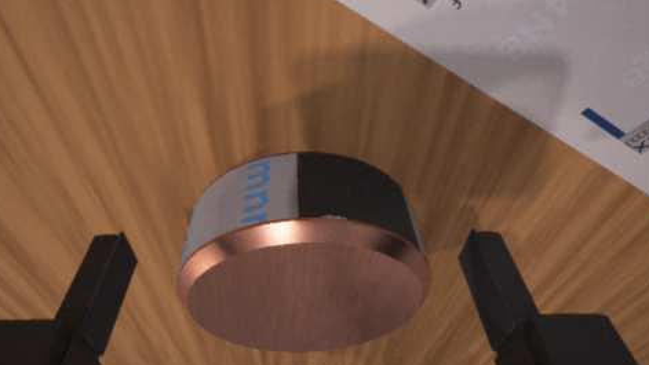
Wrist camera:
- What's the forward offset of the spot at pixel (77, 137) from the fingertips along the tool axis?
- 30mm
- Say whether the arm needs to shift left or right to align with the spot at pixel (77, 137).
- left
